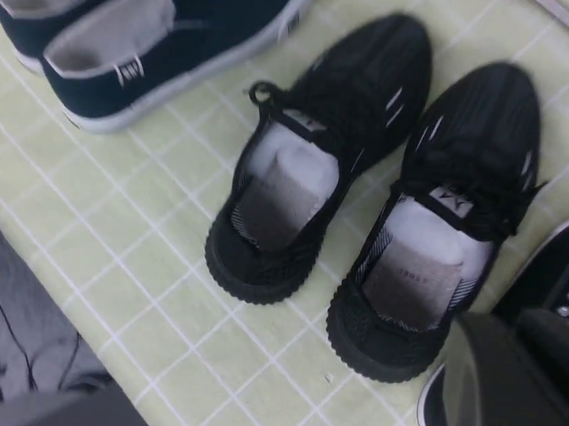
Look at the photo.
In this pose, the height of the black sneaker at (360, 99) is 10 centimeters.
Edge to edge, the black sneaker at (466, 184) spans 8 centimeters.
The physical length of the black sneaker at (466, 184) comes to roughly 26 centimeters.
